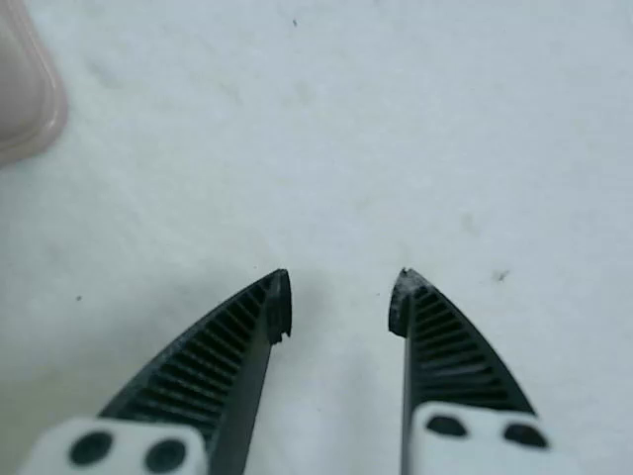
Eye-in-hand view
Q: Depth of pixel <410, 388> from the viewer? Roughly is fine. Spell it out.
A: nine centimetres
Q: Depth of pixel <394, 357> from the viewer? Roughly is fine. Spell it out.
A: eighteen centimetres
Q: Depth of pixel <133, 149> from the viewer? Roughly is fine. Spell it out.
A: seventeen centimetres
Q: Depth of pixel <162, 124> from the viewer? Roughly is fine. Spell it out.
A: seventeen centimetres
